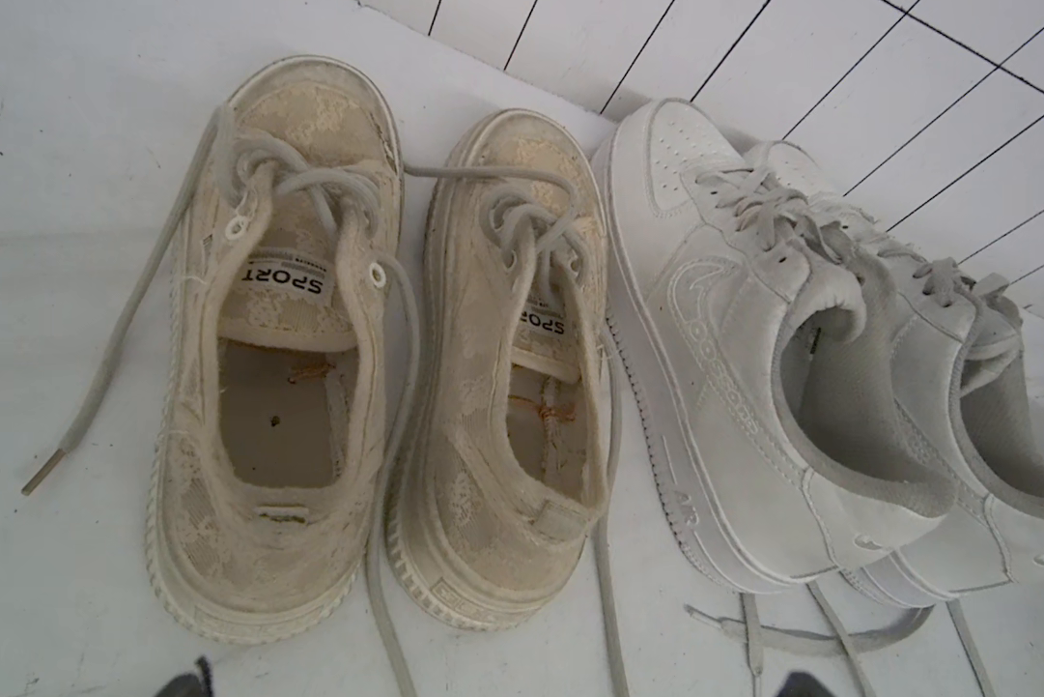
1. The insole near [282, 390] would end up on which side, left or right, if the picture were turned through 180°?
right
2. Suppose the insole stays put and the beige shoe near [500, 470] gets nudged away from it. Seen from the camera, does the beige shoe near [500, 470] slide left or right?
right
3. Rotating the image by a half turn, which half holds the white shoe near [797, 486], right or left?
left
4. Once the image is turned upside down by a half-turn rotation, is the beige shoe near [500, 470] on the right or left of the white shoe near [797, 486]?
right
